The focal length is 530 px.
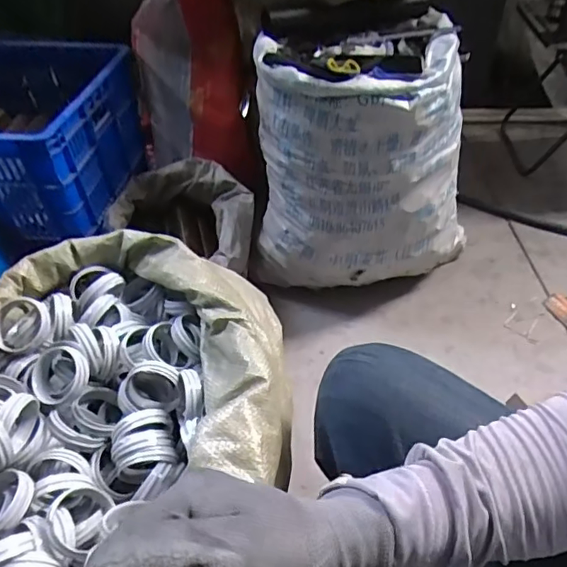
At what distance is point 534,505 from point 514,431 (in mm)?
50

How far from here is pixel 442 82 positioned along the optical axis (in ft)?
2.967

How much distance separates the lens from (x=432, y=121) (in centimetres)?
92.4

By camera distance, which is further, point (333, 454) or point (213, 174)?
point (213, 174)

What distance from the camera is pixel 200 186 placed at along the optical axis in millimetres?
1289

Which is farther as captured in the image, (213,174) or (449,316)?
(213,174)

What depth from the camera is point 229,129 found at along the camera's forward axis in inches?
53.26

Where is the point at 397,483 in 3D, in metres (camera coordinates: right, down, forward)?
(0.069, 0.120, 0.307)

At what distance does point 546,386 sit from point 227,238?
706 millimetres

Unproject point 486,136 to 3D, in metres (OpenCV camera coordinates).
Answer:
(0.683, -0.493, 1.724)

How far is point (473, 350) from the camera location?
1063 mm

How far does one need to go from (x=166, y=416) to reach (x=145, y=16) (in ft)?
3.607

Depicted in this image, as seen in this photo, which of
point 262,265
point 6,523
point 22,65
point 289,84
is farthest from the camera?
point 22,65

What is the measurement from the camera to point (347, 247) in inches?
42.05

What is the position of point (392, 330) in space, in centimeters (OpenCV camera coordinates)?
(24.0, 10.3, 113.1)

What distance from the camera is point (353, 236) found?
104.0 centimetres

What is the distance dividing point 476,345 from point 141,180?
877mm

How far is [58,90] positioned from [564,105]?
60.57 inches

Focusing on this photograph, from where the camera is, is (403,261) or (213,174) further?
(213,174)

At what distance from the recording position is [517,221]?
135.5 cm

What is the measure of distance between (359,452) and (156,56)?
46.41 inches

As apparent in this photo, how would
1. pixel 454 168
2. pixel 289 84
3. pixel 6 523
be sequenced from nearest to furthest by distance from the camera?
pixel 6 523
pixel 289 84
pixel 454 168

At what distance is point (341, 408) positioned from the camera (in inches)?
18.60
